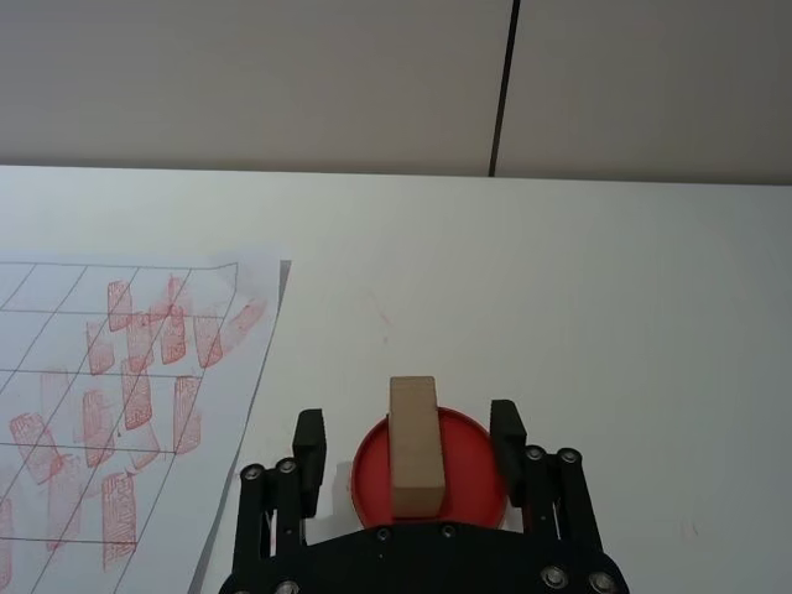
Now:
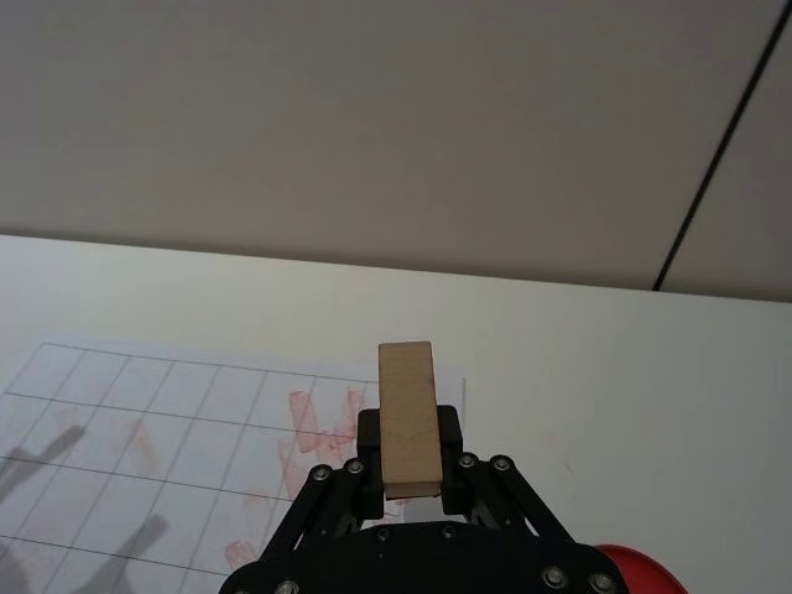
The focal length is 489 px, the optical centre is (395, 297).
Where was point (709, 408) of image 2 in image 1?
[519, 271]
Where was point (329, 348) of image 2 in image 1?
[157, 242]
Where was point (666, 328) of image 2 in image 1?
[489, 209]
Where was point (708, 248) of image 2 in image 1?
[522, 130]
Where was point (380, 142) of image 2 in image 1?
[193, 26]
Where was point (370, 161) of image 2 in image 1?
[188, 49]
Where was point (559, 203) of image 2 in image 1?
[378, 87]
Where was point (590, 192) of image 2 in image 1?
[403, 72]
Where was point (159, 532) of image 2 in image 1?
out of view
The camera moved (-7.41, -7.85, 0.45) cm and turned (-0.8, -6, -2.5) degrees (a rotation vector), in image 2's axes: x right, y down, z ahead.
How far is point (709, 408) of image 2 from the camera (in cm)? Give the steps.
Same point in image 1: (519, 271)
Lens distortion: small
Corrected for the turn = (519, 271) rotated by (0.8, 6, 2.5) degrees = (577, 270)
Shift in y = 270 - 408 = -138 px
Pixels from centre = 270 - 297 = -27 px
Depth = (focal length * move down - pixels from centre * move ahead) / shift = (489 * (-7.85) - (-27) * 0.45) / (-138) = (-3838.65 - (-12.15)) / (-138) = -3826.5 / (-138) = 27.7 cm
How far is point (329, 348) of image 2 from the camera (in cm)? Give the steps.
Same point in image 1: (157, 242)
Lens distortion: small
Corrected for the turn = (157, 242) rotated by (0.8, 6, 2.5) degrees = (220, 229)
Shift in y = 229 - 348 = -119 px
Pixels from centre = 229 - 297 = -68 px
Depth = (focal length * move down - pixels from centre * move ahead) / shift = (489 * (-7.85) - (-68) * 0.45) / (-119) = (-3838.65 - (-30.6)) / (-119) = -3808.05 / (-119) = 32.0 cm
